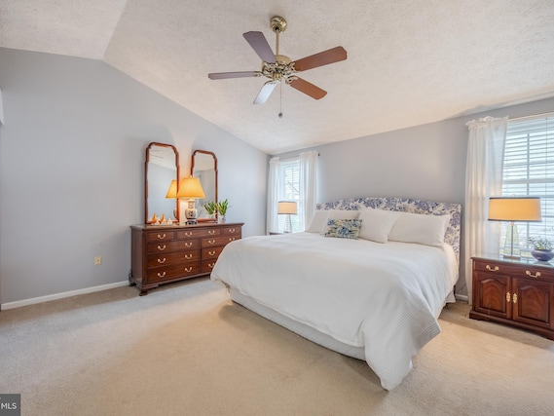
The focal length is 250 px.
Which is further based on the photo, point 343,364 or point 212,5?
point 212,5

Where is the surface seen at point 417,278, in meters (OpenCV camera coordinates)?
(1.05, 0.53, 1.97)

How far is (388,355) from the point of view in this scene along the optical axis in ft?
5.30

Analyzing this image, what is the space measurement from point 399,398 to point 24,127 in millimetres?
4509

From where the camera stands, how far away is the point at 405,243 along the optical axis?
3216 mm

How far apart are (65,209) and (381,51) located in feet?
13.6

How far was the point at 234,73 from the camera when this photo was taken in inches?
88.8

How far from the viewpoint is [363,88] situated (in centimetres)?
317

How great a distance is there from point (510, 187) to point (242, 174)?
410 cm

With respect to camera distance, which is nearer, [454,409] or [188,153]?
[454,409]

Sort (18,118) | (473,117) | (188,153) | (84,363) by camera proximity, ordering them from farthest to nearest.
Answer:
(188,153)
(473,117)
(18,118)
(84,363)

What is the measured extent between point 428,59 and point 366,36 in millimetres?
695

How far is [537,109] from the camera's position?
116 inches

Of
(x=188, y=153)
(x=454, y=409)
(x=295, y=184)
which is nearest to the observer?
(x=454, y=409)

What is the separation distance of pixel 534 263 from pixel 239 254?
288 centimetres

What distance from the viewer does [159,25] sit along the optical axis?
272cm

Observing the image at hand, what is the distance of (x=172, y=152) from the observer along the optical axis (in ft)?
13.5

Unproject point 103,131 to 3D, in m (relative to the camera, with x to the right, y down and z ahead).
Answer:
(-2.45, -1.08, 3.44)

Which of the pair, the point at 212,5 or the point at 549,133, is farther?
the point at 549,133

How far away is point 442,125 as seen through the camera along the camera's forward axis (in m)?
3.56

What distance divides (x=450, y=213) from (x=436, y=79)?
1641 mm

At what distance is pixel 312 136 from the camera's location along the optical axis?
4636mm

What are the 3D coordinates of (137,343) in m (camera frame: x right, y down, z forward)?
(-1.22, 1.18, 2.14)
